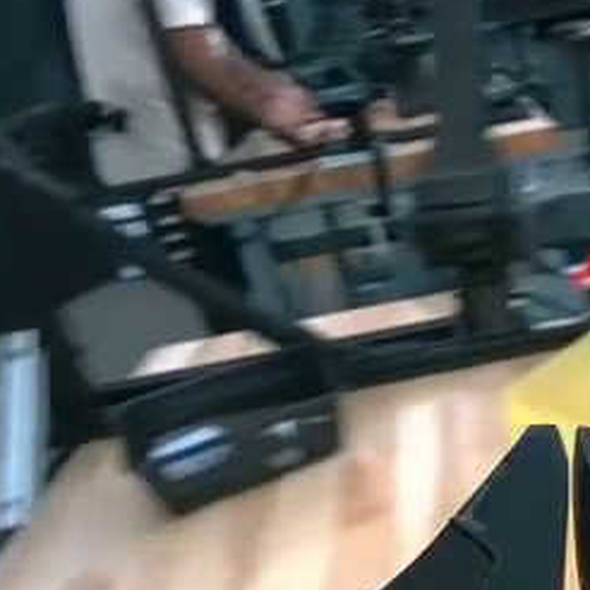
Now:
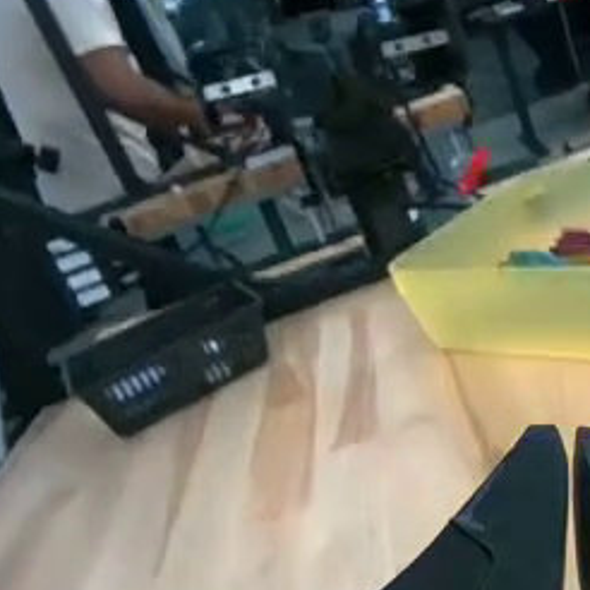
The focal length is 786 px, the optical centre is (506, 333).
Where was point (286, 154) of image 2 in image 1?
[363, 161]
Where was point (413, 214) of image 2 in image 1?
[515, 303]
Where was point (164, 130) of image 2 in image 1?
[241, 114]
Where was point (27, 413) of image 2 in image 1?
[69, 444]
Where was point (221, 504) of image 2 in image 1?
out of view
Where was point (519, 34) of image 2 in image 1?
out of view
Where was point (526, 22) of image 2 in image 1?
out of view
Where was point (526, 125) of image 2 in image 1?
out of view
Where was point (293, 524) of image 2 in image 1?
out of view
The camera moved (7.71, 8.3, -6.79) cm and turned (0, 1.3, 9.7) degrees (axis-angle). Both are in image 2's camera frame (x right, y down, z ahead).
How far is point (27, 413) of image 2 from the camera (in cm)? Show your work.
In image 1: (69, 444)
Lens distortion: small
Without the rotation = (69, 444) rotated by (0, -1.3, -9.7) degrees = (71, 520)
Shift in y = 520 − 413 = 107 px
Pixels from centre = 520 − 333 = 187 px
Depth = (focal length × move down − pixels from centre × move ahead) / shift = (786 × 8.3 − 187 × (-6.79)) / 107 = (6523.8 − (-1269.73)) / 107 = 7793.53 / 107 = 72.8 cm
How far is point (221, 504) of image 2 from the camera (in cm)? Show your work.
In image 1: out of view, so can't triangulate
Depth by eye ≈ 46.6 cm
